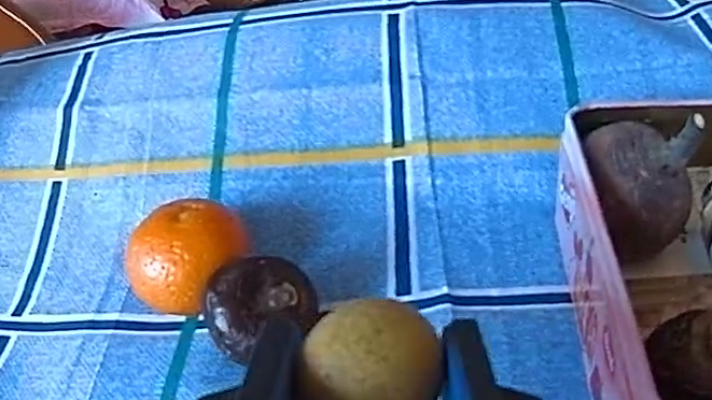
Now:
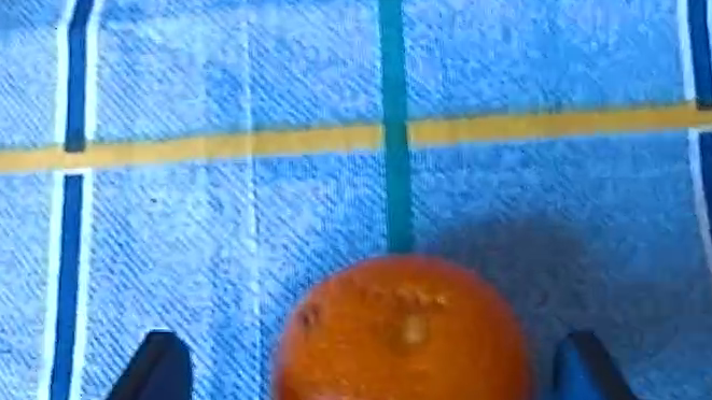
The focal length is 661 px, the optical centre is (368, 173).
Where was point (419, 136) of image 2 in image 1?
[229, 162]
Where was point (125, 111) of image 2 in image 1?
[87, 150]
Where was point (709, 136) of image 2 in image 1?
[399, 162]
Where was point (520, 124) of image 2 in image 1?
[283, 157]
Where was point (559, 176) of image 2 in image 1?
[303, 184]
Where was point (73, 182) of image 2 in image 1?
[57, 185]
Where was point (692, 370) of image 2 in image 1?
[359, 275]
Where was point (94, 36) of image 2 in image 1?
[76, 112]
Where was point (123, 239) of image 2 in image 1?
[78, 213]
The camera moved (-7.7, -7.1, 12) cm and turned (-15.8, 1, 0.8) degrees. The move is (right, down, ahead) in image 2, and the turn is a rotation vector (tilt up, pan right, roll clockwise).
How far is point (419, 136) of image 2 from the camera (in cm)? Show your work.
In image 1: (229, 162)
Lens distortion: small
Corrected for the turn = (229, 162) rotated by (15.8, -1, -0.8) degrees = (209, -24)
Parallax in x = 209 - 419 = -210 px
Pixels from centre = 209 - 368 = -159 px
Depth = (focal length × move right - pixels from centre × move ahead) / parallax = (661 × (-7.7) - (-159) × 12) / (-210) = (-5089.7 - (-1908)) / (-210) = -3181.7 / (-210) = 15.2 cm
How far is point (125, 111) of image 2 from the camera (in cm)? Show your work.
In image 1: (87, 150)
Lens distortion: too large to triangulate
Depth ≈ 15.3 cm
